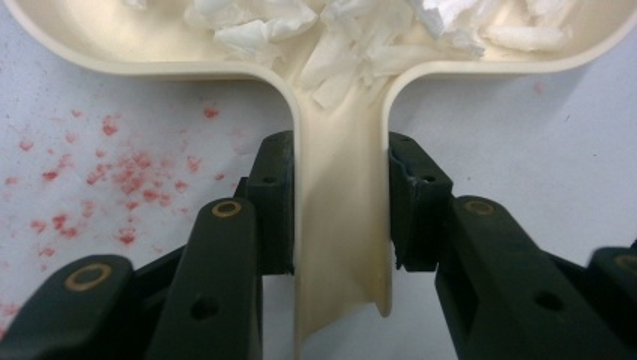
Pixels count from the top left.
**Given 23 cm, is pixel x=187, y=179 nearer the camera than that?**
yes

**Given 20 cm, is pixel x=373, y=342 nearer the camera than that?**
yes

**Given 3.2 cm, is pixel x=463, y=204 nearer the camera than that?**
no

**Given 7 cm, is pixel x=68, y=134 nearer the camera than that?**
no

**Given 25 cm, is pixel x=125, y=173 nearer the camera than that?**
yes

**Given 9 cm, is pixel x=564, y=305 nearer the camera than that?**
yes

